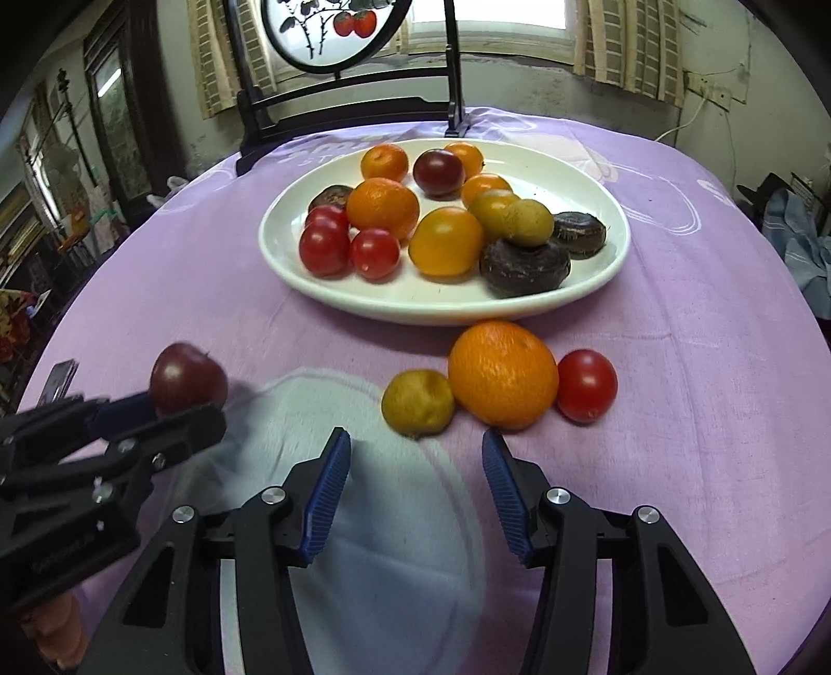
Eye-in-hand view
Were the yellow-green fruit at pixel (416, 404) and the orange at pixel (503, 376) placed side by side, the wider one would be the orange.
The horizontal direction the yellow-green fruit at pixel (416, 404) must move in the image to reach the red cherry tomato at pixel (587, 392) is right.
In this photo, the way the orange at pixel (503, 376) must go, left or right, to reach the white oval plate at pixel (344, 294) is left.
